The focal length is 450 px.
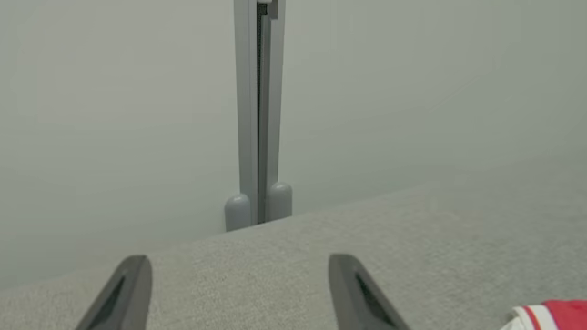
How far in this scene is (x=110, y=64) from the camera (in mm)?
472

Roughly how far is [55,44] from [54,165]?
13.4 centimetres

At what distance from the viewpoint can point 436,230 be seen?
0.342m

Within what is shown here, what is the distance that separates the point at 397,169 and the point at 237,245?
0.494 m

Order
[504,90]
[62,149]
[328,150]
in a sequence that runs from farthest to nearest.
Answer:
[504,90] > [328,150] > [62,149]

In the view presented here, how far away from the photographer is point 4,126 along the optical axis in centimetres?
44.4

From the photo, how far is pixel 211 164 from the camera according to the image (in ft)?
1.923

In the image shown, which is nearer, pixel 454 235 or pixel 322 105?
pixel 454 235

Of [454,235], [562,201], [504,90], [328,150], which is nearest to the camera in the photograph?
[454,235]

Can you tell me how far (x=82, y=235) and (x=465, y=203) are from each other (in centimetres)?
43.8

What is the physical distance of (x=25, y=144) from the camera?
46.2cm

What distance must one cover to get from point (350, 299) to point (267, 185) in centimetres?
57.6

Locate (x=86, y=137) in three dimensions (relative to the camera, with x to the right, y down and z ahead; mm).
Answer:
(-234, -31, 491)

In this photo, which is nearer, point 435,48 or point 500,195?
point 500,195

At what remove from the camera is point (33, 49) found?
43.0cm

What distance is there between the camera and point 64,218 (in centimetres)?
51.7

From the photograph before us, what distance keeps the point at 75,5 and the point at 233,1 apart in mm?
168

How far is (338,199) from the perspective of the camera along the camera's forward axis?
0.738 meters

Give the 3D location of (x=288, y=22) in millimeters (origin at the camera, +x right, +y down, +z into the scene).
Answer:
(-7, -172, 565)

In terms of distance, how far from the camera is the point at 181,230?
0.607 metres

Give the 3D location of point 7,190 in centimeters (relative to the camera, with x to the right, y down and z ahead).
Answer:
(-32.0, 2.8, 47.1)

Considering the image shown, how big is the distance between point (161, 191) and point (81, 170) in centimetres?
10.3

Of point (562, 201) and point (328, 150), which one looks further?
point (328, 150)
